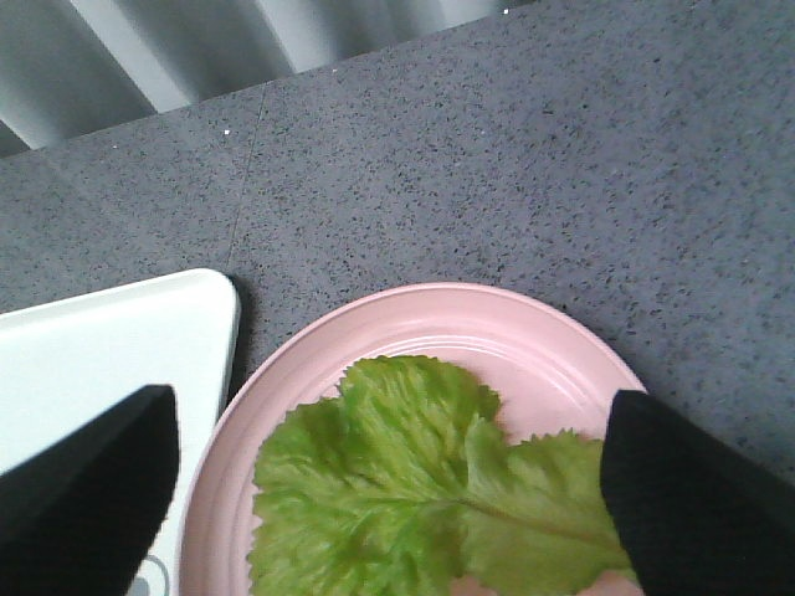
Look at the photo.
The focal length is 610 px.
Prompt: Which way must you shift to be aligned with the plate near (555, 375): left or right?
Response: That's right.

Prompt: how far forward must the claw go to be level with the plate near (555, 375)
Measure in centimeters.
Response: Something like 12.9 cm.

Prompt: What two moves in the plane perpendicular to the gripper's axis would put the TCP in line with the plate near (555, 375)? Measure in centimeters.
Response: It's 7.0 cm right and 6.3 cm down in the gripper's frame.

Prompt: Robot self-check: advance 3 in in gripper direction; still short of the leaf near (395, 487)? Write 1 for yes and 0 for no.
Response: 1

